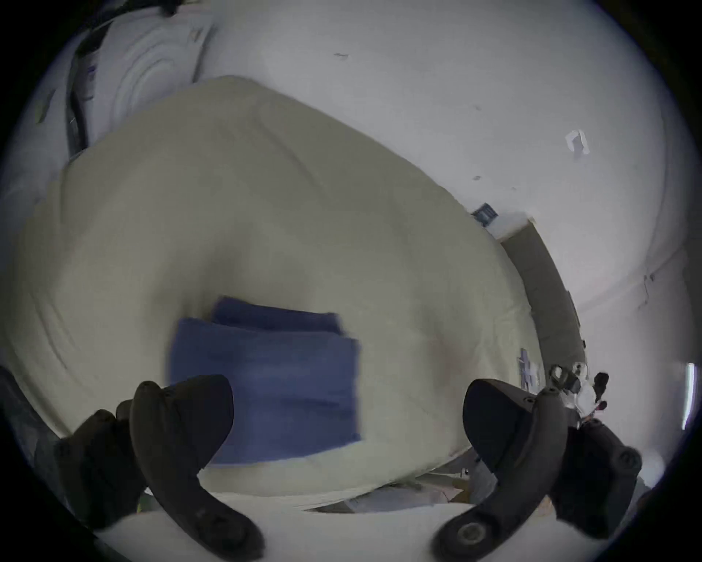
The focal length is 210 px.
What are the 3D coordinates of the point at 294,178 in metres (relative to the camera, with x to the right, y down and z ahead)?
(-0.119, -0.216, 0.386)

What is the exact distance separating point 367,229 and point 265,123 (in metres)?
0.41

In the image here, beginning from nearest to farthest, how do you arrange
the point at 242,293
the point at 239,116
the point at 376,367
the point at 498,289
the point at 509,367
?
the point at 242,293
the point at 376,367
the point at 239,116
the point at 509,367
the point at 498,289

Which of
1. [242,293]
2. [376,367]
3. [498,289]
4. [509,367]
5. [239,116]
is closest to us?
[242,293]

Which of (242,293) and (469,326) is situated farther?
(469,326)

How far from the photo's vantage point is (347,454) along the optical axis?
0.732 ft

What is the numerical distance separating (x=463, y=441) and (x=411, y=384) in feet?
0.78

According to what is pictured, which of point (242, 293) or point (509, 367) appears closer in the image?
point (242, 293)

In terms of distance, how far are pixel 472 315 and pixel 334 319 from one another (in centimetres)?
48.7

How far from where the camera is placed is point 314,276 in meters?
0.32

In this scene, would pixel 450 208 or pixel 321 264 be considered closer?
pixel 321 264

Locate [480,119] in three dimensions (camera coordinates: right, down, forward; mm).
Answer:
(674, -844, 718)

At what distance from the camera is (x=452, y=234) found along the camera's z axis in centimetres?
75.2

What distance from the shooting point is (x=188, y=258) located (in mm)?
219

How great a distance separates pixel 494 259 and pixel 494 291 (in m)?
0.33

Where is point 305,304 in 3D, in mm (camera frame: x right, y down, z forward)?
(-65, 33, 292)

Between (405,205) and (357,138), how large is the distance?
370 millimetres

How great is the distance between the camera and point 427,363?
37.6 cm

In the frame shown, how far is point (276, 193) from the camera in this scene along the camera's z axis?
0.34 m

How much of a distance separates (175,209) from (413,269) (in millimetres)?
488

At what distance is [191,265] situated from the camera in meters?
0.22

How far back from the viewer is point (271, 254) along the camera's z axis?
0.29 meters

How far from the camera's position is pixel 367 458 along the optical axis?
23.5 centimetres
